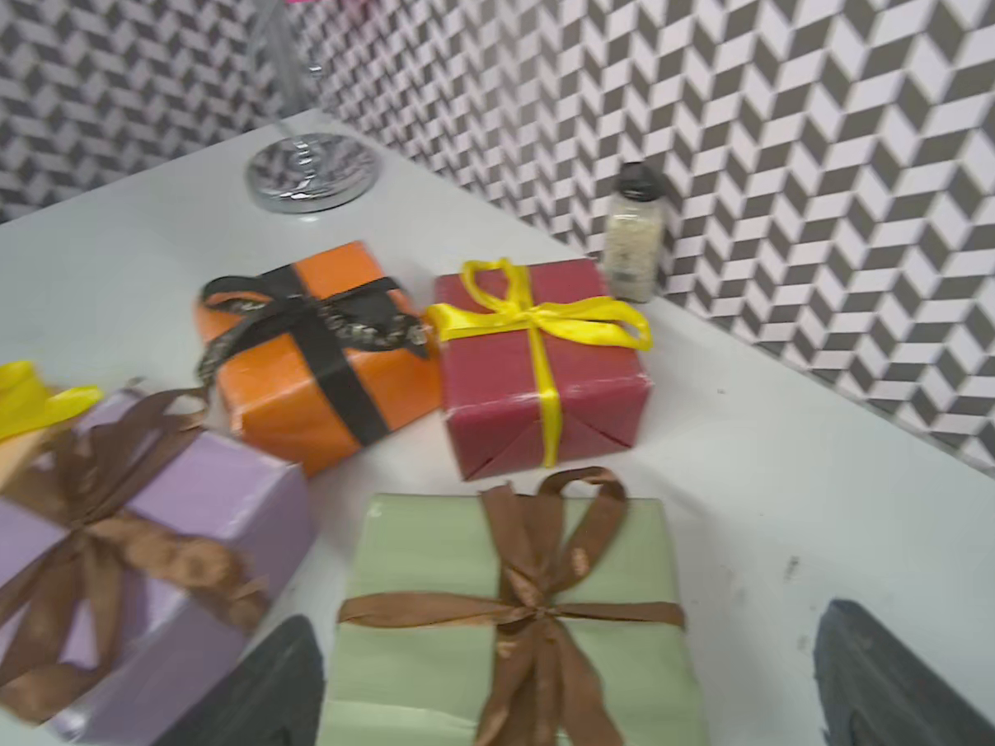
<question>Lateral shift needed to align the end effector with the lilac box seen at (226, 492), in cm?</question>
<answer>16 centimeters to the left or so.</answer>
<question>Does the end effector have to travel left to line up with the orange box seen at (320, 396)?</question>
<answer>yes</answer>
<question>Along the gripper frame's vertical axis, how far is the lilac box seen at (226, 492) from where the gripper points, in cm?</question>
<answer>The up/down offset of the lilac box seen at (226, 492) from the tool axis, in the end effector's frame, is 13 centimeters down.</answer>
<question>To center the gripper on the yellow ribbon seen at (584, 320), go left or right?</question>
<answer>Right, judging by the image.</answer>
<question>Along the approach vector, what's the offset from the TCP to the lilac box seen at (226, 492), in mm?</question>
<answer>The lilac box seen at (226, 492) is 164 millimeters ahead.</answer>
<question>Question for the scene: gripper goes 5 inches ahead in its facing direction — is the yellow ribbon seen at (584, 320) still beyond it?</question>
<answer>yes</answer>
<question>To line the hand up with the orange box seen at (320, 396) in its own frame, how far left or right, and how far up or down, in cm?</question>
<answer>In the gripper's frame, pointing the fingers straight at the orange box seen at (320, 396) calls for a shift of 14 centimeters to the left and 12 centimeters down.</answer>
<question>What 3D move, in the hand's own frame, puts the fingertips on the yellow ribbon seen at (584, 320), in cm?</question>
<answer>The TCP reaches the yellow ribbon seen at (584, 320) after a tool-frame translation of 5 centimeters to the right, 10 centimeters down and 30 centimeters forward.</answer>
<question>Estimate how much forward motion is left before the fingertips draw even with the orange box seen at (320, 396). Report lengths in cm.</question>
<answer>25 centimeters or so.</answer>
